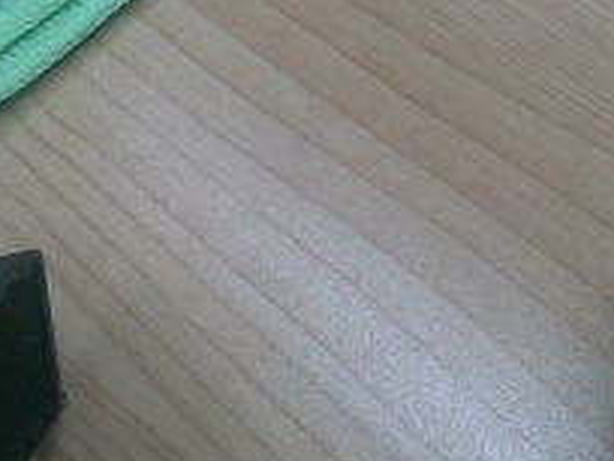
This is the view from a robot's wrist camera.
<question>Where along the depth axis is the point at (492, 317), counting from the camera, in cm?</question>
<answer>About 10.2 cm.</answer>
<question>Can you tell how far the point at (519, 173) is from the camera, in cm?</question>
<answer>About 11.3 cm.</answer>
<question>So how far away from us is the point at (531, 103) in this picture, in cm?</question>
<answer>About 11.9 cm.</answer>
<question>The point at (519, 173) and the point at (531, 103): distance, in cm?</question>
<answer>About 1.5 cm.</answer>
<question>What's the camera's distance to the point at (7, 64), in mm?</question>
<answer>About 120 mm.</answer>
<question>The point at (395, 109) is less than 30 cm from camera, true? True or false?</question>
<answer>True.</answer>
